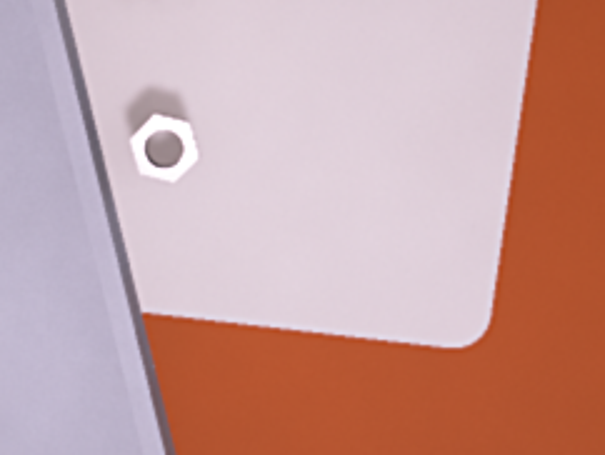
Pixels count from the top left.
What's the length of the vector from the point at (x=553, y=133) to the nut at (x=156, y=168), in centimeters? Leave out the unit.
11.2
Give the depth of the point at (x=266, y=353) relative to the camera. Measure in centimeters. Leave out the unit.
24.8
Please report the distance between the lens and the nut at (x=156, y=168). Measure in centimeters. Leave out the unit.
22.6
Find the distance between the point at (x=188, y=443) and the camera. Measure in centimeters. Leave out the unit.
25.0
Estimate the distance between the camera and the point at (x=553, y=133). Measure in centimeters. Leave out the unit.
24.6
What is the depth value of the point at (x=601, y=133), in centimeters? Leave out the unit.
24.8
What distance separates the point at (x=188, y=443) from the point at (x=601, y=133), in centimeters? Leave out the unit.
14.7
